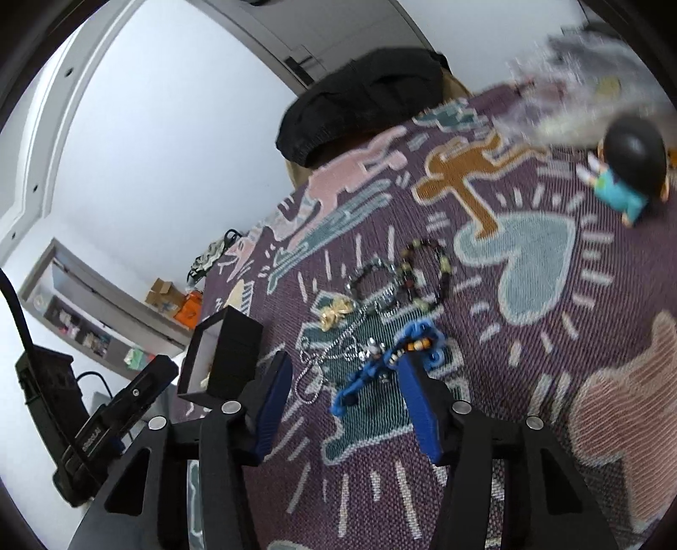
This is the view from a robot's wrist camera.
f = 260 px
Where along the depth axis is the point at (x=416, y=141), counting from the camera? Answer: ~0.350m
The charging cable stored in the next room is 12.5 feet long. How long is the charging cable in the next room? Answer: The charging cable in the next room is 12.5 feet long.
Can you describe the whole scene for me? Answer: A gripper with blue-padded fingers reaches toward a small pile of bracelets, chains and a blue fabric item on a purple patterned cloth. An open black box sits beside them, with a small figure, clear plastic and a dark bundle of fabric farther back. White walls, a grey door and a recessed shelf holding assorted items are visible in the background.
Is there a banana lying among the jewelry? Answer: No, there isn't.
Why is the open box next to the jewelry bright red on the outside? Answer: It isn't red; the box is black.
